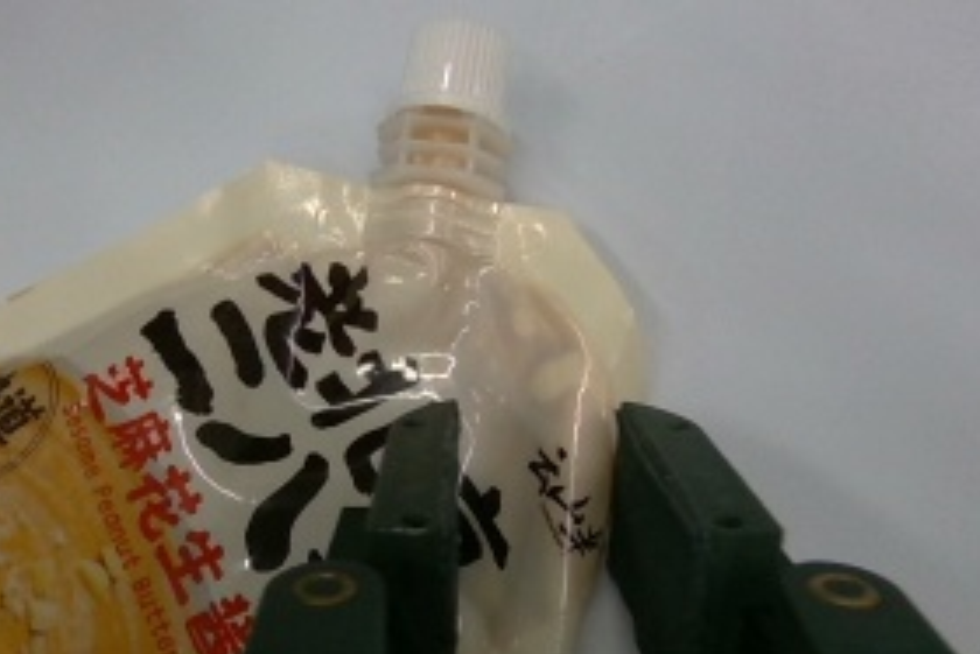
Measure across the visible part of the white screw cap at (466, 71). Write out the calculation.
Actual size ≈ 1.5 cm
Endpoints: (411, 59), (503, 80)
Size in the image = √((503 - 411)² + (80 - 59)²) = 94 px
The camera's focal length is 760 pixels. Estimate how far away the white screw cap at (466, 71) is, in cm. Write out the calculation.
Depth = focal length · actual size / size in the image = 760 · 1.5 / 94 = 12.1 cm
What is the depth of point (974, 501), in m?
0.108
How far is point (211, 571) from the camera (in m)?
0.099
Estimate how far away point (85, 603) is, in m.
0.097
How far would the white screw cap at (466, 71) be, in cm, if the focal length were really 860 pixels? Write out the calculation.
Depth = focal length · actual size / size in the image = 860 · 1.5 / 94 = 13.7 cm
